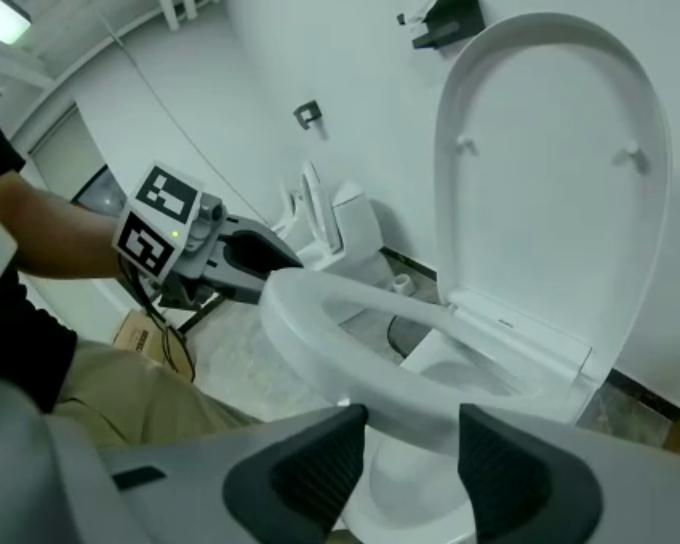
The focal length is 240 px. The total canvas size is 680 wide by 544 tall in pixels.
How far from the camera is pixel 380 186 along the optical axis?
126.1cm

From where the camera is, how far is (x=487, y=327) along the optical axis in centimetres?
45.4

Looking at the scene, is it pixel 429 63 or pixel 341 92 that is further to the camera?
pixel 341 92

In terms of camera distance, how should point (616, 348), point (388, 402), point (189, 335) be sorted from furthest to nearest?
point (189, 335)
point (616, 348)
point (388, 402)

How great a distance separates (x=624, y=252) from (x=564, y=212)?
10.5cm

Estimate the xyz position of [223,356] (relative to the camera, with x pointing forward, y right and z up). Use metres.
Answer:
(1.875, -0.952, -0.643)

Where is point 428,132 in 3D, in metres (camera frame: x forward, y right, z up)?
(0.704, 0.266, 0.470)

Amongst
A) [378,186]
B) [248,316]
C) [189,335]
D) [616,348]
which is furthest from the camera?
[189,335]

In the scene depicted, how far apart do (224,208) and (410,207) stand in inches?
38.14

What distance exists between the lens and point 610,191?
0.574ft

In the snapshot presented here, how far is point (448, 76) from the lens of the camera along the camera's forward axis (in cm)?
29.1

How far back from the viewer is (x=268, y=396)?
1315mm

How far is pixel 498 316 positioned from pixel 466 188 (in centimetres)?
27.5

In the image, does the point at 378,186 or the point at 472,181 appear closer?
the point at 472,181

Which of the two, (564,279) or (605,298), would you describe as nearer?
(605,298)

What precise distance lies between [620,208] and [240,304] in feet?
8.451

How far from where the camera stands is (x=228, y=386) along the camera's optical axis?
5.105 feet

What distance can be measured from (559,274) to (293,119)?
2096mm

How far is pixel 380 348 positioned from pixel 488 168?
1.006 meters

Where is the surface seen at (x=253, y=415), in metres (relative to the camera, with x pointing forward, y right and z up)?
(1.256, -0.519, -0.780)

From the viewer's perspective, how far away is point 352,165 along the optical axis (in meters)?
1.403

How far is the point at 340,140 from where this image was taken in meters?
1.350

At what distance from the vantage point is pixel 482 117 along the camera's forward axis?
12.05 inches
